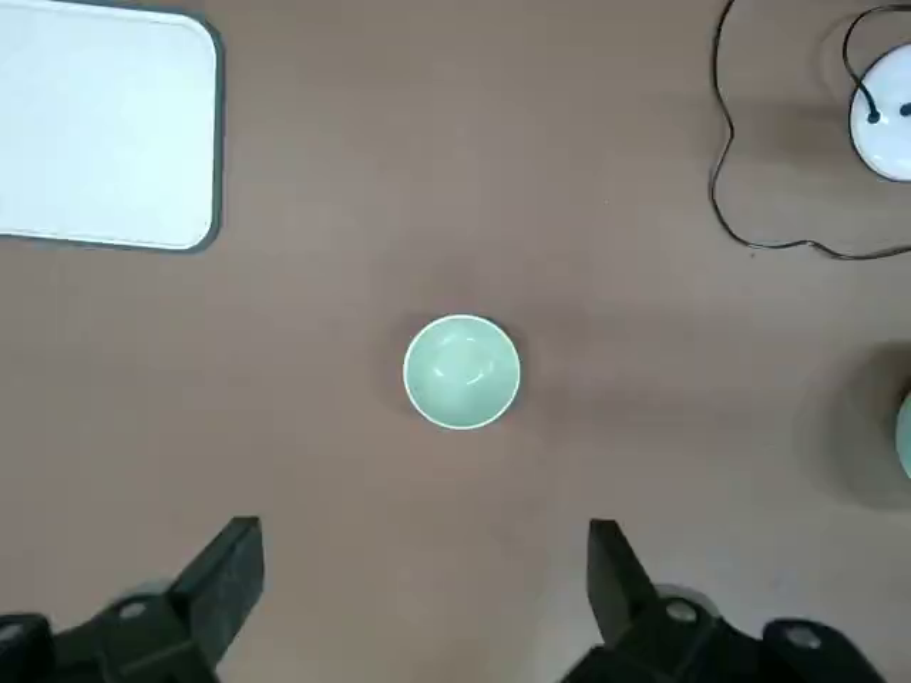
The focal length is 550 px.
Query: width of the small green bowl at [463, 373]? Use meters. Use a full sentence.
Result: From the image, the width of the small green bowl at [463, 373] is estimated at 0.124 m.
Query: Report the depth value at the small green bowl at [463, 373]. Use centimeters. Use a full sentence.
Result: The camera sees the small green bowl at [463, 373] at a depth of 60.8 cm.
